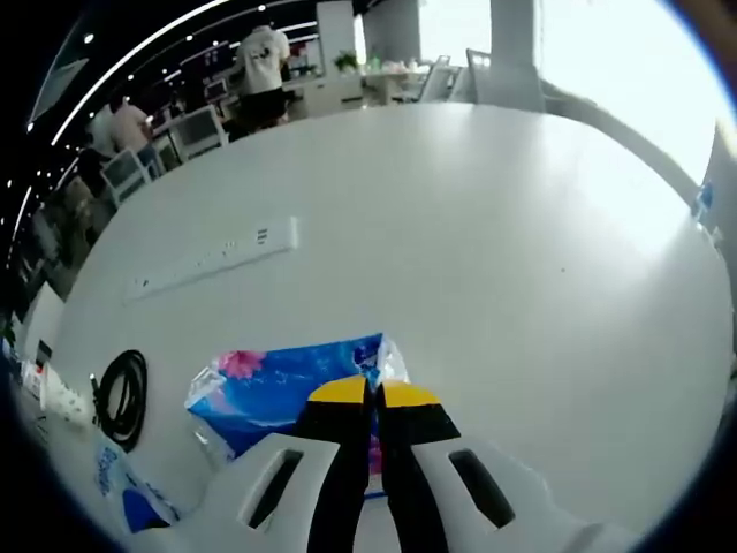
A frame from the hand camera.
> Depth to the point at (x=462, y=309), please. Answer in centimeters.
The depth is 17.6 cm.
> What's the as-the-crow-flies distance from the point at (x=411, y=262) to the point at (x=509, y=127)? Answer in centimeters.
I get 58.3 cm.
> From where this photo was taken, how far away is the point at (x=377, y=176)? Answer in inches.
It's about 12.4 in away.
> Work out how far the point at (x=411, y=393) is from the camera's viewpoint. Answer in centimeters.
I'd say 9.0 cm.
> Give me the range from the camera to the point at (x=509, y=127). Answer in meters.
I'd estimate 0.499 m.
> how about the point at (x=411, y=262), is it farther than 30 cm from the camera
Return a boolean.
false
